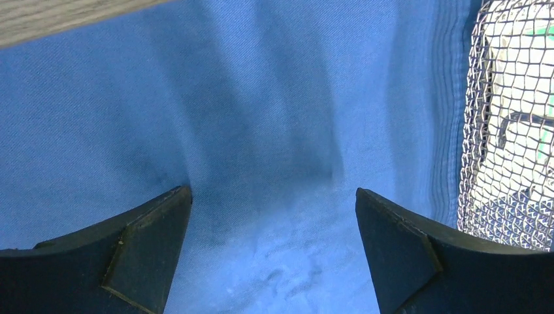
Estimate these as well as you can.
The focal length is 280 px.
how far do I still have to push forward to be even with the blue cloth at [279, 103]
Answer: 29 millimetres.
